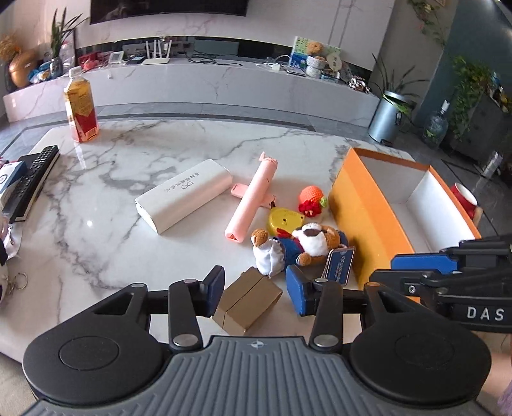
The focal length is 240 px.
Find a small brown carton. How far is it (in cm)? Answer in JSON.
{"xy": [247, 300], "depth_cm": 21.9}
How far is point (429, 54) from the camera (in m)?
1.50
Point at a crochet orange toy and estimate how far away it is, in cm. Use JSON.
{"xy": [312, 198], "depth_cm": 37.6}
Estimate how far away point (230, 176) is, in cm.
39.5
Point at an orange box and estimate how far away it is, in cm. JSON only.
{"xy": [368, 217], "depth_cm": 30.4}
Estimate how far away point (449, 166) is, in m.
1.88
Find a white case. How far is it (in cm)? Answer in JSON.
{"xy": [183, 198], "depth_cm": 33.8}
